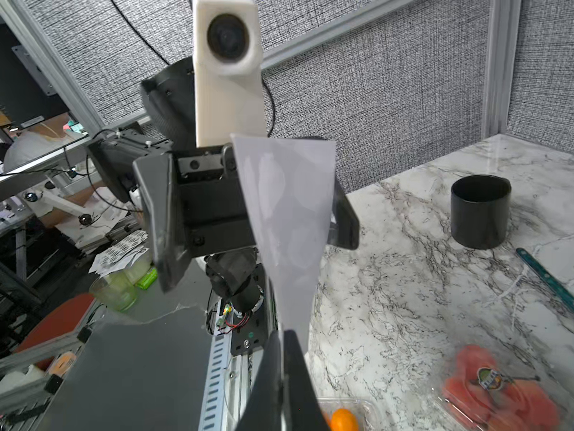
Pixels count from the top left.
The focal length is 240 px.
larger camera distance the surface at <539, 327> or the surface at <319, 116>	The surface at <319, 116>
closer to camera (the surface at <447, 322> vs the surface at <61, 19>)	The surface at <447, 322>
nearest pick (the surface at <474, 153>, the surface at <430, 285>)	The surface at <430, 285>
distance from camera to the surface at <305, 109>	684 mm
